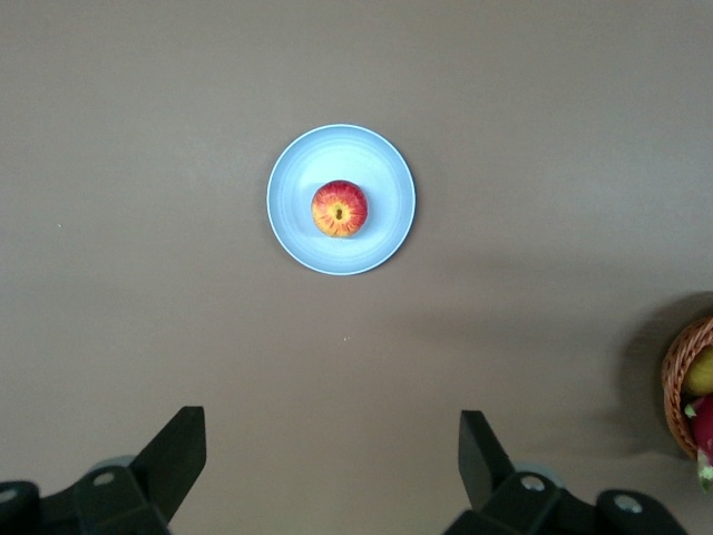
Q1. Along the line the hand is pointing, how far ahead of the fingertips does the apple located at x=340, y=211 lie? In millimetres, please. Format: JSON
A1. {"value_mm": 384}

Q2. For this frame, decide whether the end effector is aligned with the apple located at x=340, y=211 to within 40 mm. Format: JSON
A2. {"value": false}

